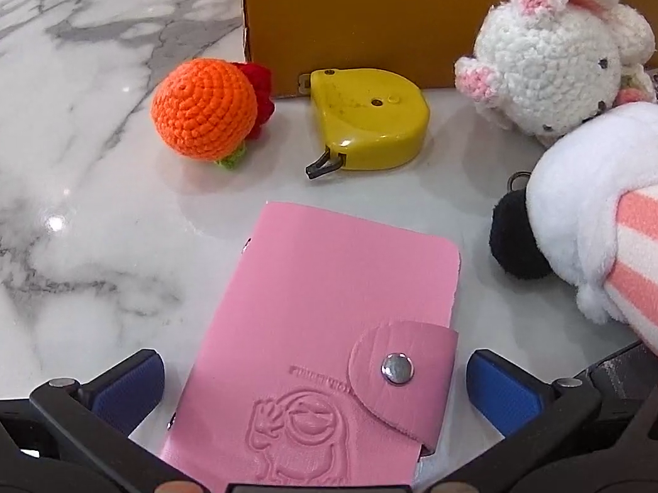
Depth comparison between the pink snap wallet and the yellow tape measure: which is farther? Reply in plain English.
=> Between the pink snap wallet and the yellow tape measure, the more distant from the lens is the yellow tape measure.
Before I do anything, I need to know how wide the yellow tape measure is. (in centimeters) Reply in plain English.
=> From the image, the width of the yellow tape measure is estimated at 4.5 cm.
Estimate the distance between the camera and the crocheted bunny. (in centimeters) Reply in plain English.
=> Seen from the camera, the crocheted bunny lies at a depth of 12.6 cm.
Nearer to camera: the orange knitted ball, or the striped plush dog? Reply in plain English.
=> Of the orange knitted ball and the striped plush dog, the camera is closer to the striped plush dog.
